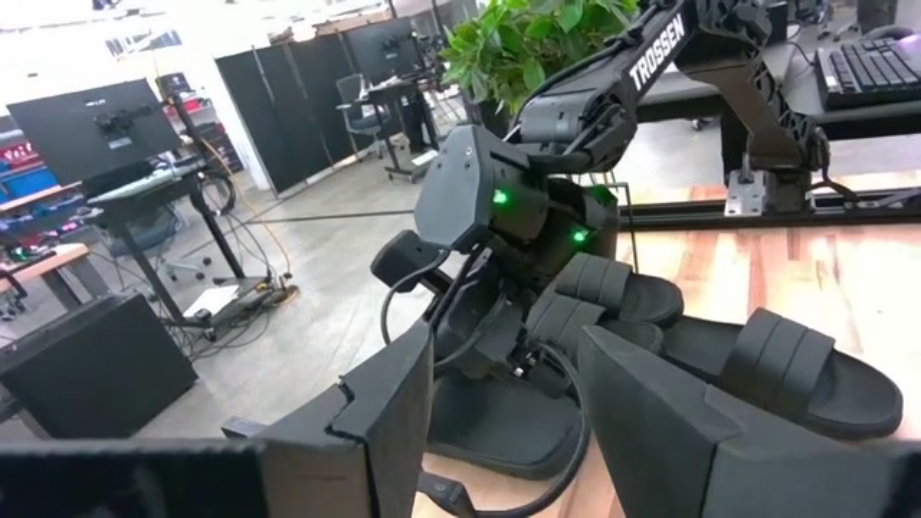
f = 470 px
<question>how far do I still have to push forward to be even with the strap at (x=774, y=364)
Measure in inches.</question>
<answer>9.9 inches.</answer>
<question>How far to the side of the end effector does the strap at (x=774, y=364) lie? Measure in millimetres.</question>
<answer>Right: 258 millimetres.</answer>
